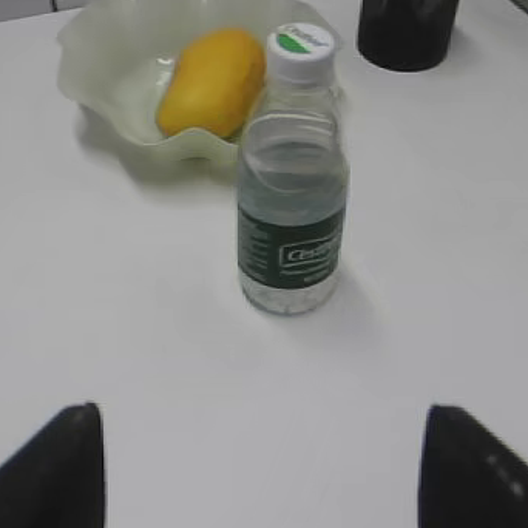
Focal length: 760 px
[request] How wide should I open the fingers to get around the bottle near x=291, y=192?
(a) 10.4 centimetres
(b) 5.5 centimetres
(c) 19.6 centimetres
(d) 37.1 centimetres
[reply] (b) 5.5 centimetres
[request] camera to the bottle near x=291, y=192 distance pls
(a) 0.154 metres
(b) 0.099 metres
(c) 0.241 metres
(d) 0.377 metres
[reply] (d) 0.377 metres
